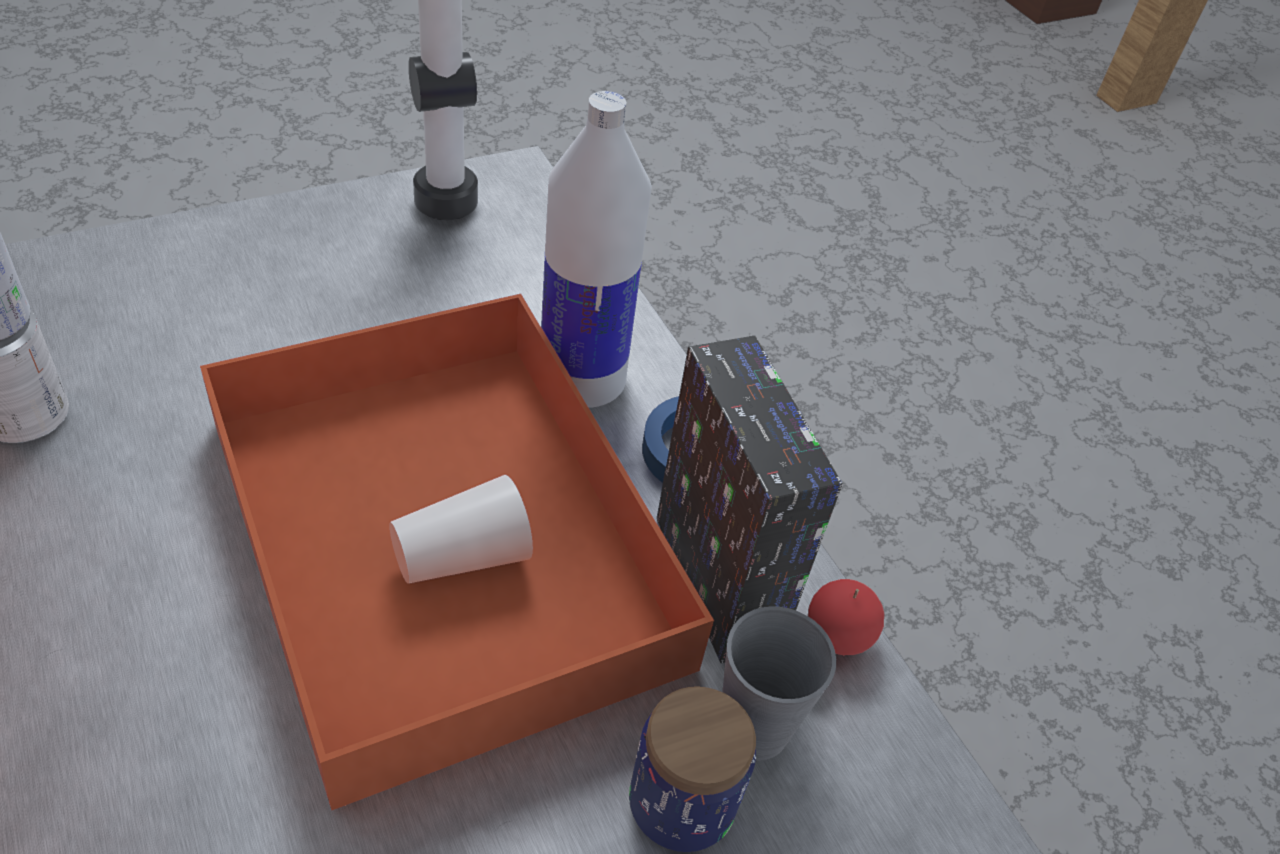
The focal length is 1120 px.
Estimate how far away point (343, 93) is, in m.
2.649
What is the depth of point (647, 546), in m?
0.929
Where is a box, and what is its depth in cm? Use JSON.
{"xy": [743, 485], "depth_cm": 79.5}
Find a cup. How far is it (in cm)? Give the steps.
Location: (464, 533)
Edge pixels: (395, 551), (526, 514)
Apparent size = sqrt((526 - 395)^2 + (551 - 514)^2) = 136 px
Actual size: about 10.7 cm
Depth = focal length * actual size / apparent size = 1120 * 10.7 / 136 = 88.1 cm
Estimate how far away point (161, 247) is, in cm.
118.7
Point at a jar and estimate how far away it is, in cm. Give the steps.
Location: (692, 768)
Edge pixels: (637, 755), (747, 783)
Apparent size = sqrt((747 - 637)^2 + (783 - 755)^2) = 114 px
Actual size: about 7.6 cm
Depth = focal length * actual size / apparent size = 1120 * 7.6 / 114 = 74.7 cm
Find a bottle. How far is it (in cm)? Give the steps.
Location: (595, 251)
Edge pixels: (545, 242), (642, 255)
Apparent size = sqrt((642 - 545)^2 + (255 - 242)^2) = 98 px
Actual size: about 8.5 cm
Depth = focal length * actual size / apparent size = 1120 * 8.5 / 98 = 97.1 cm
